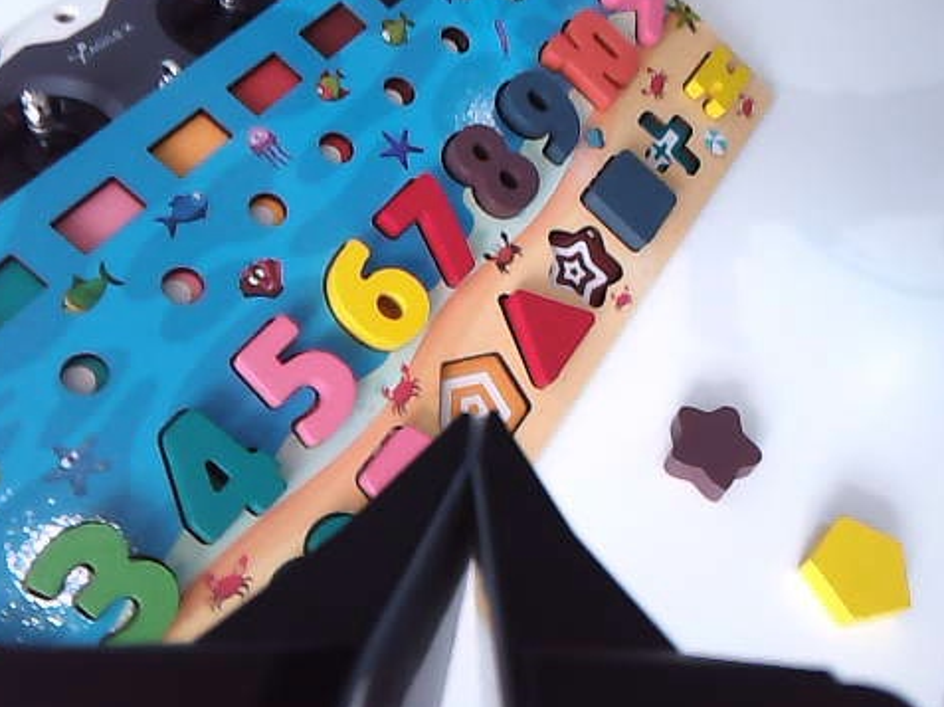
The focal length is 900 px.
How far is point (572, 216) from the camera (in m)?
0.35
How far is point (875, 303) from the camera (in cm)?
37.9
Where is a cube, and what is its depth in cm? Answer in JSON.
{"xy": [632, 199], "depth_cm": 35.8}
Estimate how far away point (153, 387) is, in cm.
26.0
